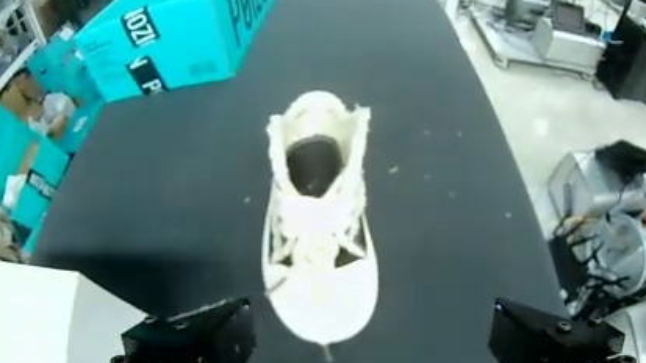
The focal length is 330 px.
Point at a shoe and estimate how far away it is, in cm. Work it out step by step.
Pixel: (316, 215)
Endpoints: (265, 225), (368, 225)
Apparent size = 368 − 265 = 103 px
Physical size ≈ 8.1 cm
Distance = focal length × physical size / apparent size = 330 × 8.1 / 103 = 26.0 cm
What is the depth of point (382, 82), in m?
0.468
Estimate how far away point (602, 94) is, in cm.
180.7
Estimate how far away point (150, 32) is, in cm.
36.9
